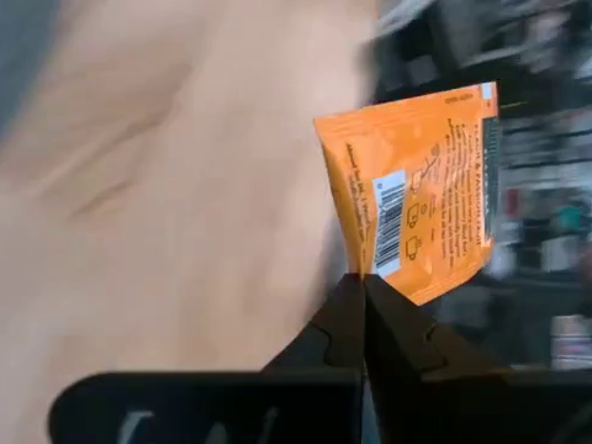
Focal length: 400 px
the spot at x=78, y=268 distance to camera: 0.138 m
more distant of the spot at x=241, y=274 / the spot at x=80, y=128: the spot at x=241, y=274
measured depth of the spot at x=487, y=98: 0.128 m
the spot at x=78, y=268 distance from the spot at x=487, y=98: 0.147 m
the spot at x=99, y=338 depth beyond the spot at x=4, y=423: 0.022 m
